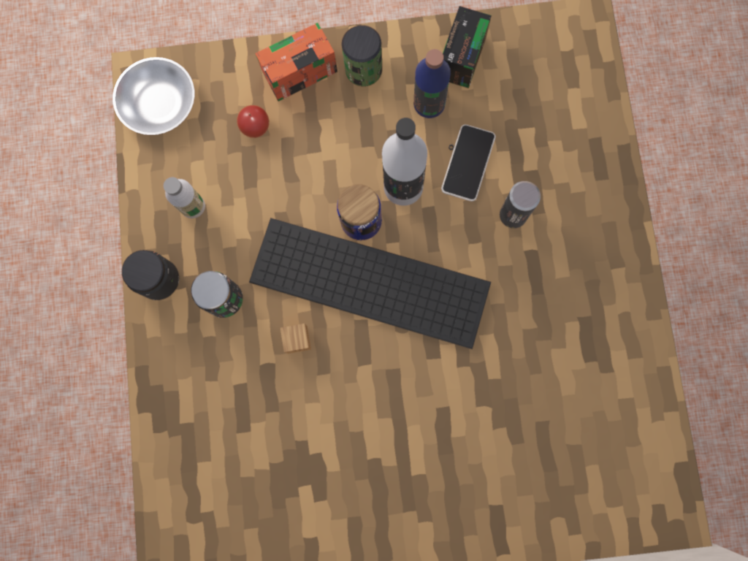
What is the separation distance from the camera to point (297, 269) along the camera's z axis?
1361mm

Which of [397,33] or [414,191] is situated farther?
[397,33]

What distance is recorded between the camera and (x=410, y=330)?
52.77 inches

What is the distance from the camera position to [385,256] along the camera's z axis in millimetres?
1361

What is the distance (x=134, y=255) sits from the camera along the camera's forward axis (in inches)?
50.95

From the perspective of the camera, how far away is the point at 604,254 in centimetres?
136.7

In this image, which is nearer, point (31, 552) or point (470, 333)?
point (470, 333)

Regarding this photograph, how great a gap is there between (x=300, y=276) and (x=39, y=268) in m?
1.07

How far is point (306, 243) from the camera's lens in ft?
4.49

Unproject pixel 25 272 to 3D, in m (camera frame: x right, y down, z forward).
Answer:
(-0.984, -0.022, 2.057)

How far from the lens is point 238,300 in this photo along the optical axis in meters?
1.33

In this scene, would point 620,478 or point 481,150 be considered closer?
point 620,478

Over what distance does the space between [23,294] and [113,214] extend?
0.33 metres

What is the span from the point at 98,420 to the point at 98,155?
755mm

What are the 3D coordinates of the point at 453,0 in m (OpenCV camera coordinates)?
(0.236, -0.834, 2.166)

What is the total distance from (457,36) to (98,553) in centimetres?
157.2

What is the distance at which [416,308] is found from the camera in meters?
1.34
